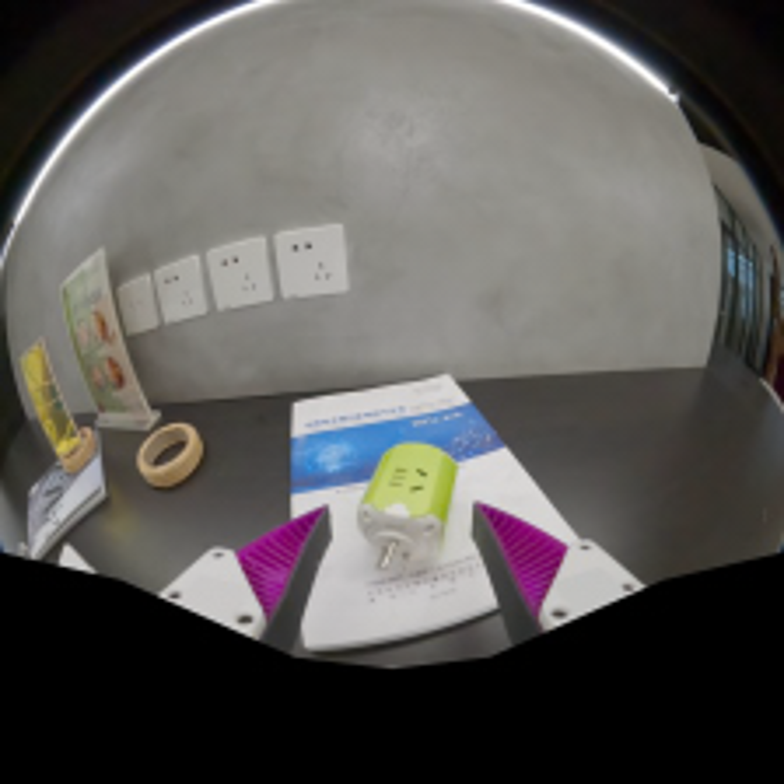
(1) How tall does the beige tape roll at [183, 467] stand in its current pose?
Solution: 2.6 cm
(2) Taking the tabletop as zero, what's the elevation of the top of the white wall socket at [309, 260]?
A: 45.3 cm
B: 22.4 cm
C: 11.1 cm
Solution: B
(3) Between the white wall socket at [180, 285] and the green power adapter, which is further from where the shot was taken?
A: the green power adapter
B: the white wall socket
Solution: B
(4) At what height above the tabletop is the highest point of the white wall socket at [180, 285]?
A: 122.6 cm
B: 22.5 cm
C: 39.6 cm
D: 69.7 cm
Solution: B
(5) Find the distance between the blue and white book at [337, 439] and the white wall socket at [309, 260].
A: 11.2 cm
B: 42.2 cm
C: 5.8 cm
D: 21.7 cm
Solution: D
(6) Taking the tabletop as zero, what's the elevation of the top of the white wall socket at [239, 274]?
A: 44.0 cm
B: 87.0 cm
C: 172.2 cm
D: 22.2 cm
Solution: D
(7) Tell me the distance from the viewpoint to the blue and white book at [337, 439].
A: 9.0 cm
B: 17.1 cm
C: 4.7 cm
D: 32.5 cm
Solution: D
